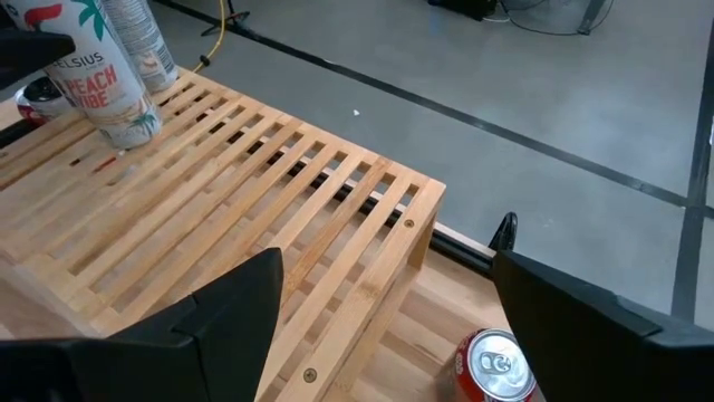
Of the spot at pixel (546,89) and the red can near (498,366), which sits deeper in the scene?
The spot at pixel (546,89) is the more distant one.

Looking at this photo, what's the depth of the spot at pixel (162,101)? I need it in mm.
Around 409 mm.

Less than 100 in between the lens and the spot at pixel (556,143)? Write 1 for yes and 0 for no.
1

